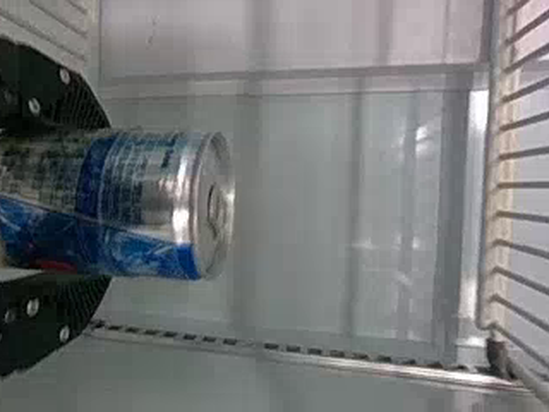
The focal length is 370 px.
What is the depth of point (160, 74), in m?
0.278
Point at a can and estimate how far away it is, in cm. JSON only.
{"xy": [105, 201], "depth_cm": 11.5}
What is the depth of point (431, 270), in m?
0.255
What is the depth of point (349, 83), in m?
0.255
